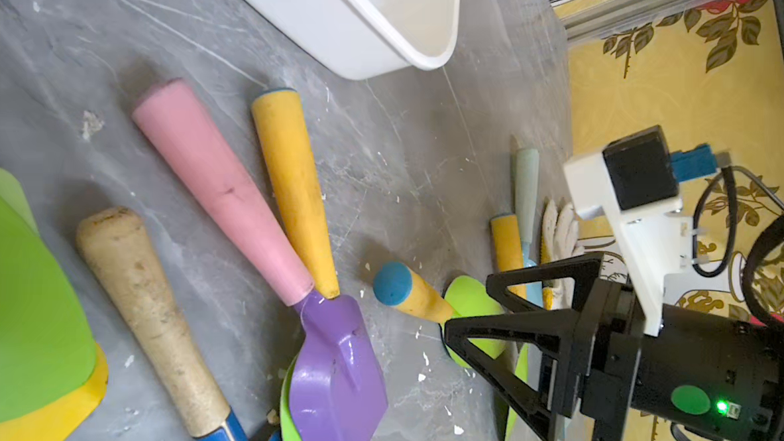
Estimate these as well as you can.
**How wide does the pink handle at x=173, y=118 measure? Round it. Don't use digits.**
two centimetres

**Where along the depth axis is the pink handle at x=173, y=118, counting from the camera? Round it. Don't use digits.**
seventeen centimetres

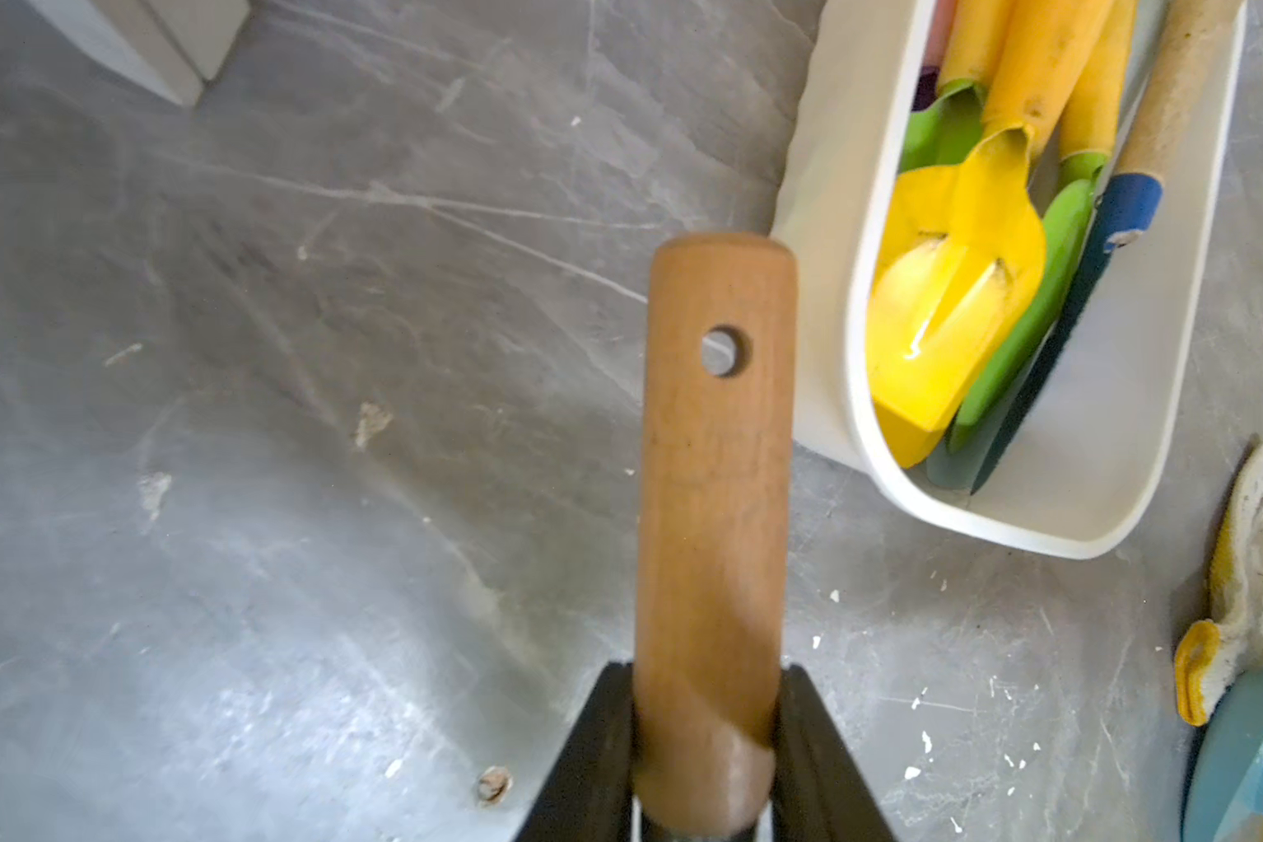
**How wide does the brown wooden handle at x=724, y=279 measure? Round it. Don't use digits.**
two centimetres

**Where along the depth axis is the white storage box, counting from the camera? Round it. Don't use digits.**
twenty-one centimetres

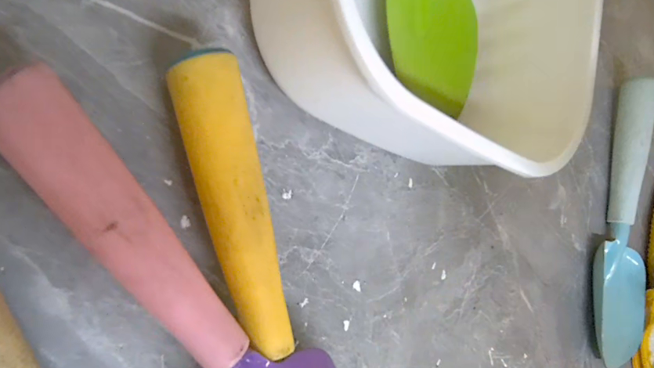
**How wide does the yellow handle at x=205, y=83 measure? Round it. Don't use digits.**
two centimetres

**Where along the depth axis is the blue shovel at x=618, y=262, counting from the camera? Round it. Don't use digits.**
thirty-nine centimetres

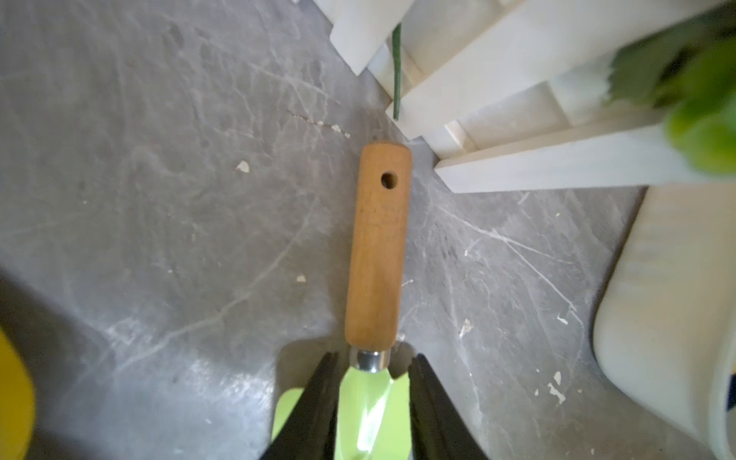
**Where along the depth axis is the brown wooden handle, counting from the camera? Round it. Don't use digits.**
eleven centimetres

